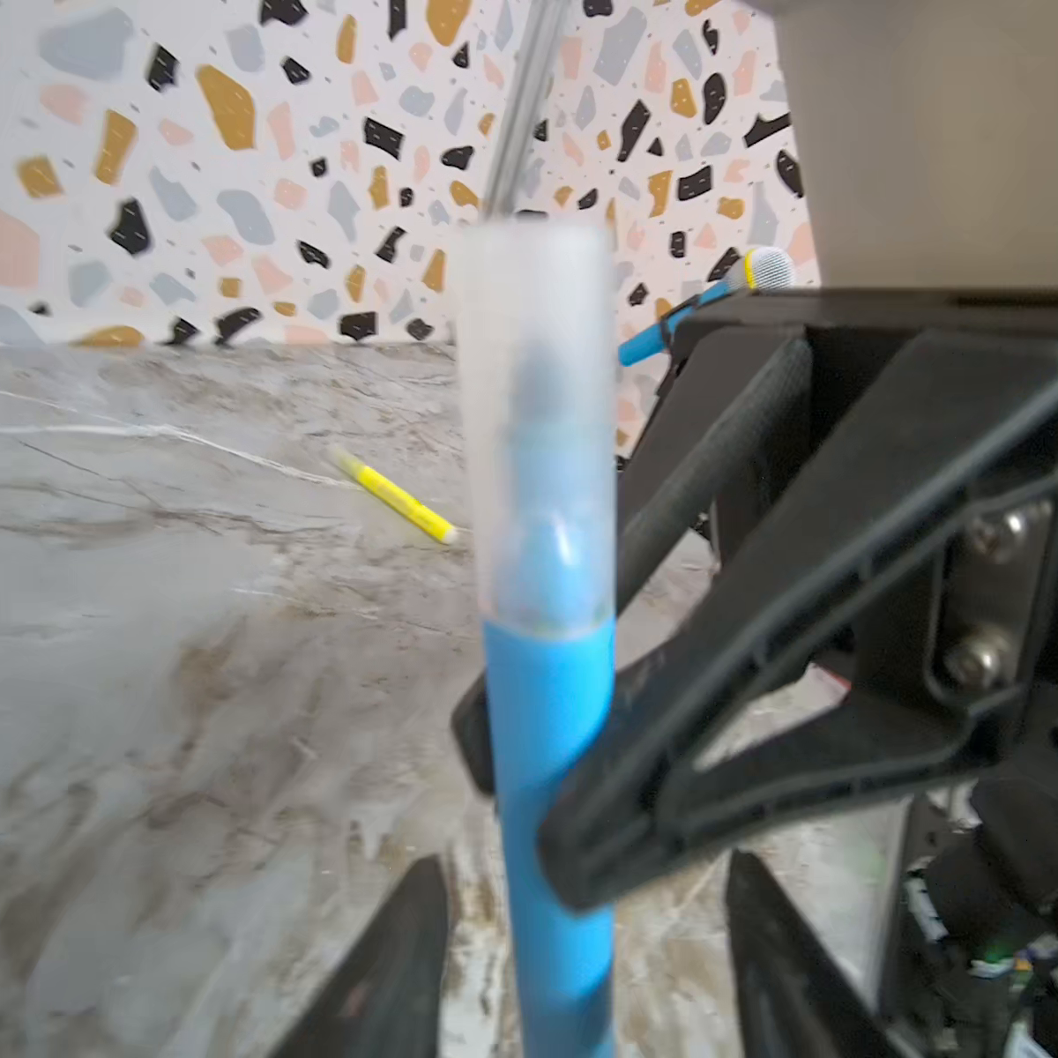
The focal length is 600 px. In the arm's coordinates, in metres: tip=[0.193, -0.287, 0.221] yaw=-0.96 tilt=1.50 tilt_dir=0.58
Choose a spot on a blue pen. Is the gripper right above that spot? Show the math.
Blue pen: at (552, 724)
Going straight down, the gripper lands at: (596, 886)
Error right in the picture ~ -0.022 m
Error up in the picture ~ -0.008 m, after correcting for the viewing angle (in raw pixels, the point is above the landing spot)
Picture right, in the arm's axes = (cos(yaw), sin(yaw)) = (cos(-0.96), sin(-0.96)) = (0.574, -0.819)
Picture up, in the arm's axes = (-sin(yaw), cos(yaw)) = (0.819, 0.574)
Move = error right * picture right + error up * picture up = -0.022 * (0.574, -0.819) + (-0.008) * (0.819, 0.574) = (-0.019, 0.013) m
Target = tip + move = (0.193, -0.287) + (-0.019, 0.013) = (0.174, -0.274) m
Length of the move = sqrt((-0.019)**2 + 0.013**2) = 0.023 m
Lined up (within 0.02 m)? 0.023 >= 0.02, so no
